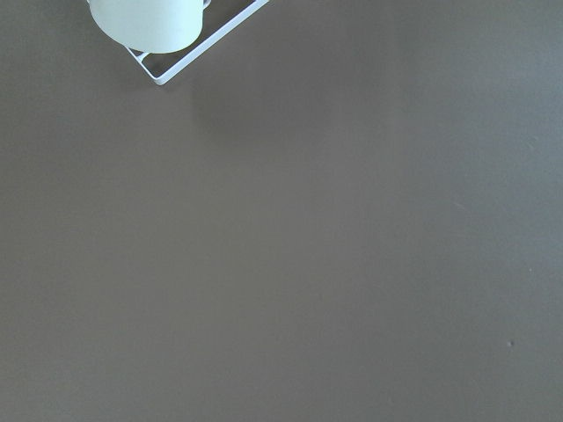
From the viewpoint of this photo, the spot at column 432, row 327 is 36.2 centimetres away.
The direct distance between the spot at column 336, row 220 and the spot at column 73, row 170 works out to 21.7 centimetres.
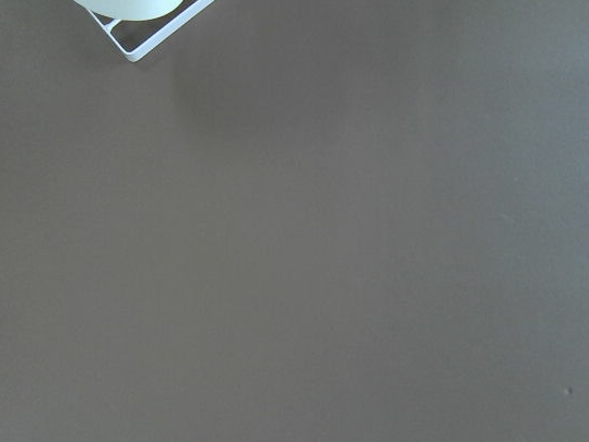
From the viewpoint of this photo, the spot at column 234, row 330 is 33.3 centimetres away.
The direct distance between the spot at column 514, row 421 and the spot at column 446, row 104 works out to 23.1 centimetres.
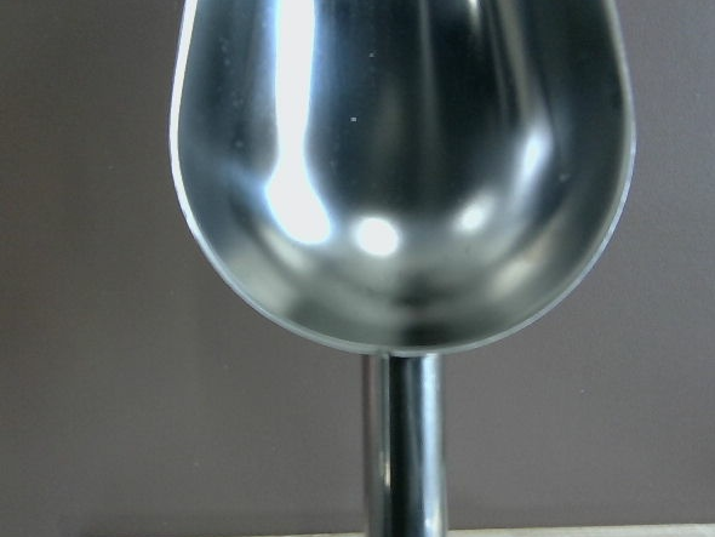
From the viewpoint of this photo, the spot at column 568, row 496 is 25.8 centimetres away.
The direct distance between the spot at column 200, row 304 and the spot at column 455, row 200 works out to 13.7 centimetres.
